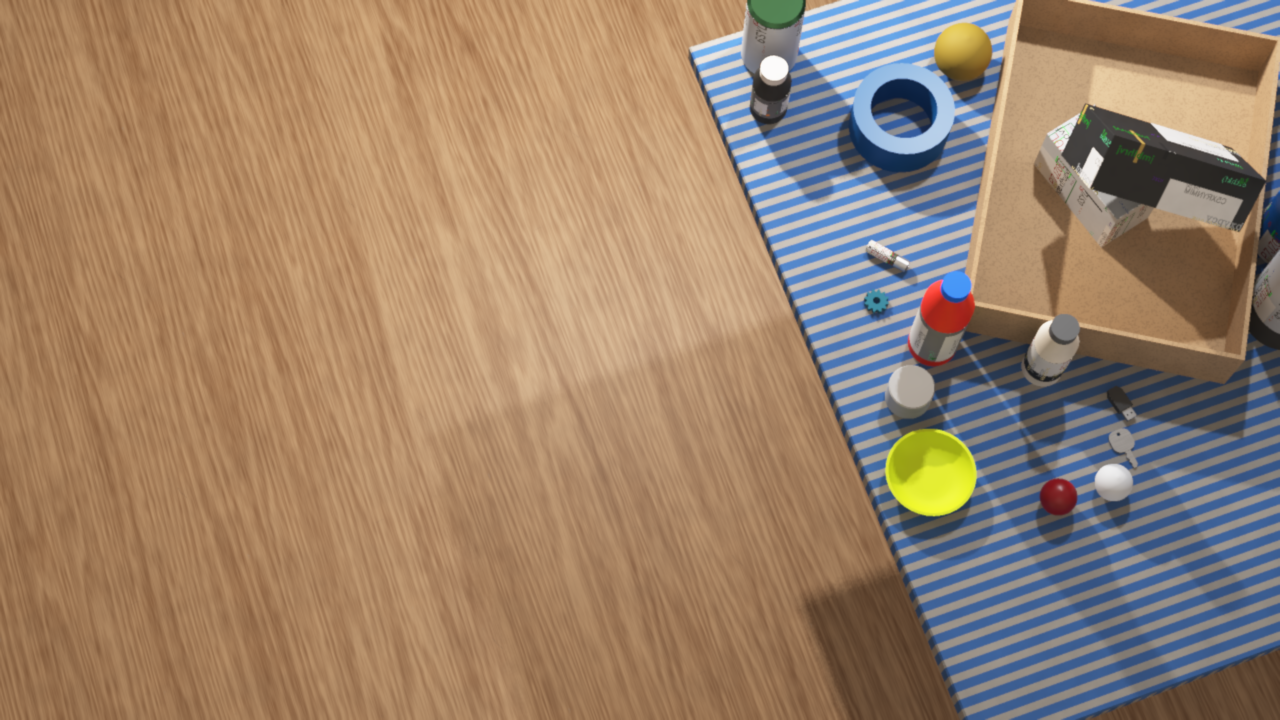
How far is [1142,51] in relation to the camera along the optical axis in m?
2.30

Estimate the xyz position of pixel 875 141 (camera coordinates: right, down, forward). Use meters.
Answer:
(0.265, -0.246, 2.201)

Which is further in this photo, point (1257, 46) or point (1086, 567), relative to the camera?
point (1257, 46)

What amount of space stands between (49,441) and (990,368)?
147.8cm

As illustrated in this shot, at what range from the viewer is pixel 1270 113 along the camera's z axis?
2188 mm

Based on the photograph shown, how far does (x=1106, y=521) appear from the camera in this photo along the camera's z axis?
2.10 metres

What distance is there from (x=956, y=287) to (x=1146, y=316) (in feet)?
0.97

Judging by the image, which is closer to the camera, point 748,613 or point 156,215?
point 748,613

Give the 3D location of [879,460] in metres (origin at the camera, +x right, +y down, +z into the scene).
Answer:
(0.259, 0.109, 2.121)

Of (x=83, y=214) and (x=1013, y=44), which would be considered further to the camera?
(x=83, y=214)

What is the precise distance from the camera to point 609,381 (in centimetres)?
295.5

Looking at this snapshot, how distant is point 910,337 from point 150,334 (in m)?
1.33

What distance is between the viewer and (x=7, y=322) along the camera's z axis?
2.98 metres

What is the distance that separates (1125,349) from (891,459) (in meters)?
0.28

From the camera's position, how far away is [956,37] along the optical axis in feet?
7.32

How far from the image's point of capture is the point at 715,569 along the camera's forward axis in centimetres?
285.5

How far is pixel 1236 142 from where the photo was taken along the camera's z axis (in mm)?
2255

